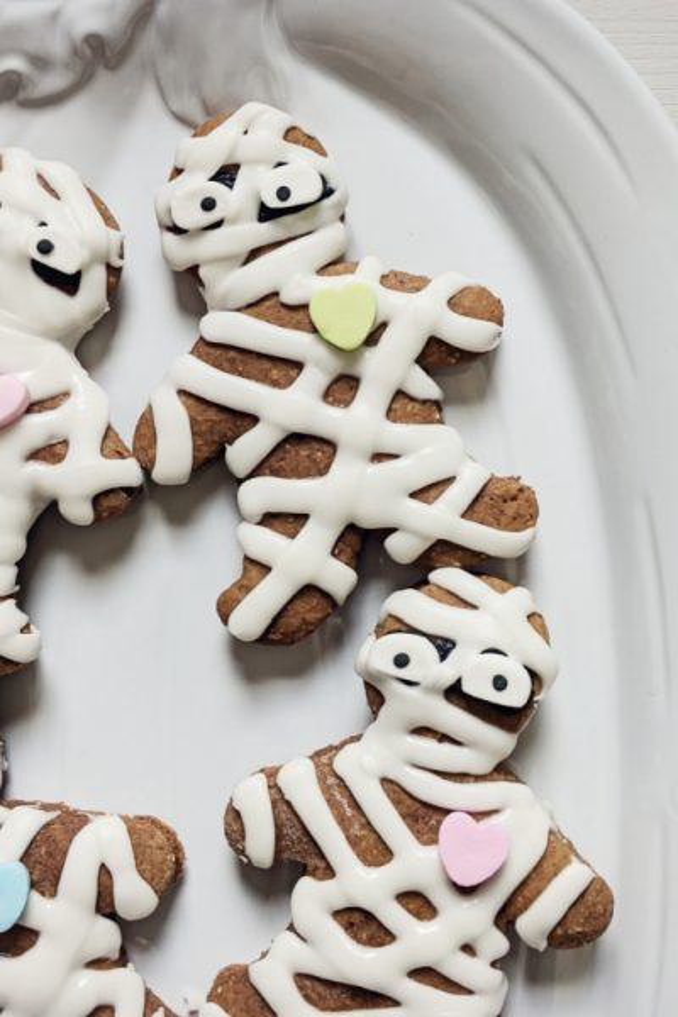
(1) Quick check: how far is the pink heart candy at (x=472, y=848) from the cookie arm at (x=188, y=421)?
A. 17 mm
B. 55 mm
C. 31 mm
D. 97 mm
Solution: D
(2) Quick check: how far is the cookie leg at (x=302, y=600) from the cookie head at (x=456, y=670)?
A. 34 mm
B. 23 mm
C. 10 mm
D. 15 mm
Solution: A
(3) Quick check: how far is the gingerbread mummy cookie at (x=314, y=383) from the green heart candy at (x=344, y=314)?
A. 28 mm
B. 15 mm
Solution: B
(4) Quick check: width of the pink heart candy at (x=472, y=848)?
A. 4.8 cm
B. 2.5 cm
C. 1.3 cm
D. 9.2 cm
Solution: C
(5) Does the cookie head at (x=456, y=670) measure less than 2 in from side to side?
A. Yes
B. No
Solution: A
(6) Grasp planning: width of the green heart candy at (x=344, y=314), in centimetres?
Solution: 1.2 cm.
